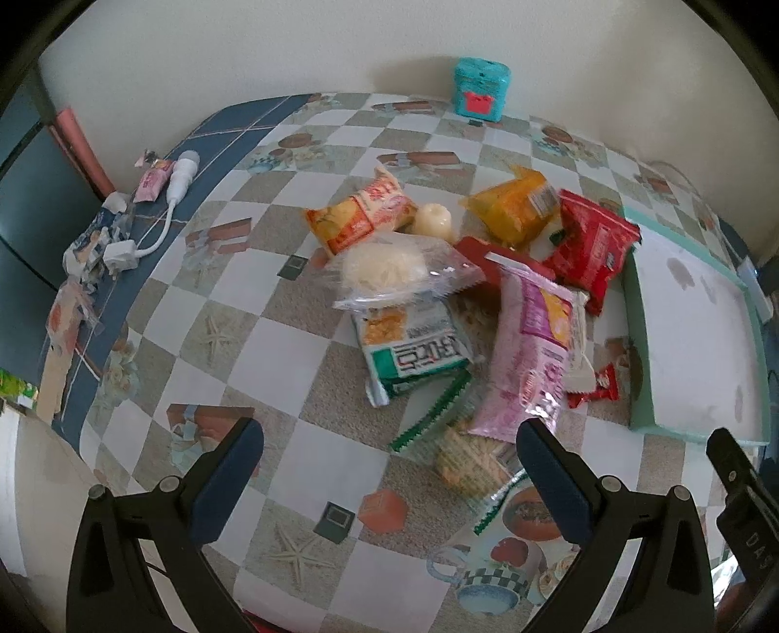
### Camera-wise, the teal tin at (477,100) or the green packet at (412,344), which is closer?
green packet

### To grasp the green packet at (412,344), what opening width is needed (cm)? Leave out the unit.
6.5

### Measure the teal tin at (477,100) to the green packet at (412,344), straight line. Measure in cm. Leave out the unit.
38.1

